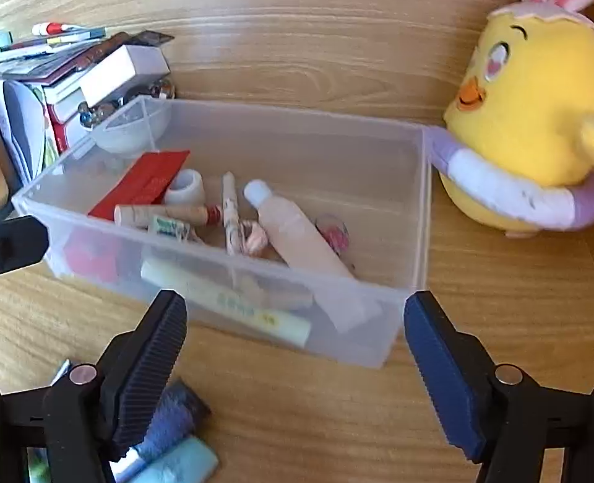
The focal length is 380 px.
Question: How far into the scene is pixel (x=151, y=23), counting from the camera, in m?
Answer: 0.346

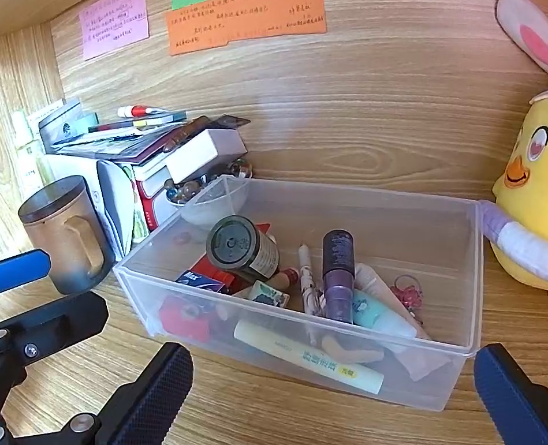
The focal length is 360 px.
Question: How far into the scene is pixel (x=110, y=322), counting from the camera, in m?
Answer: 0.323

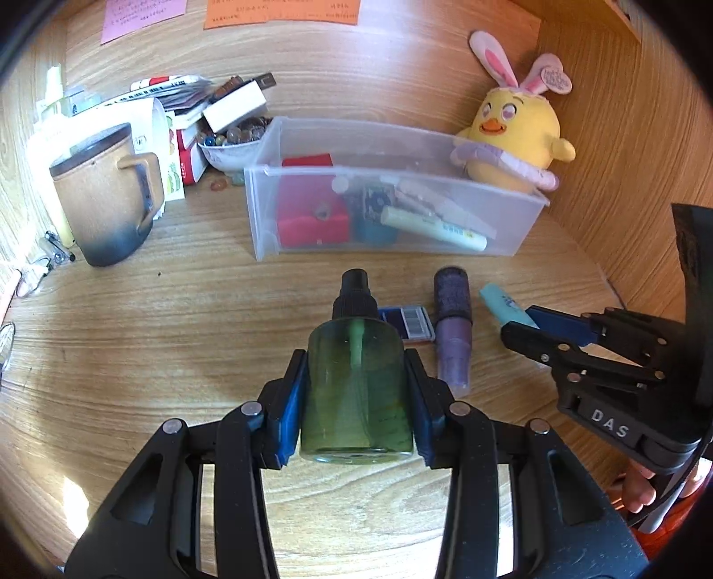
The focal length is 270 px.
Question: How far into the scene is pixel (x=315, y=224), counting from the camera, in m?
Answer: 0.194

